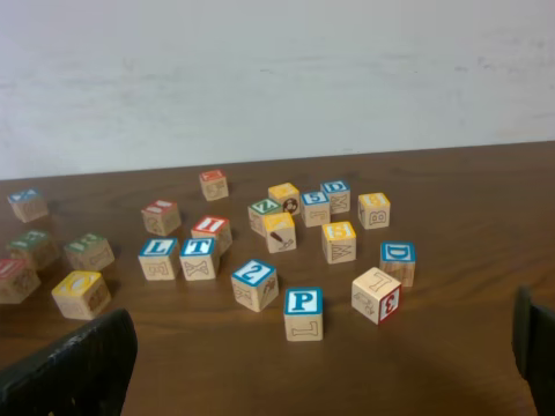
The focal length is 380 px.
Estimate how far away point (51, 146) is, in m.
0.571
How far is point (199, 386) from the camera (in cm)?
27.1
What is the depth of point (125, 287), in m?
0.365
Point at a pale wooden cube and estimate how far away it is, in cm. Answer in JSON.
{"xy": [82, 296], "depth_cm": 31.3}
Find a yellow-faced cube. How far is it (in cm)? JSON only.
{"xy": [339, 232], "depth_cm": 38.1}
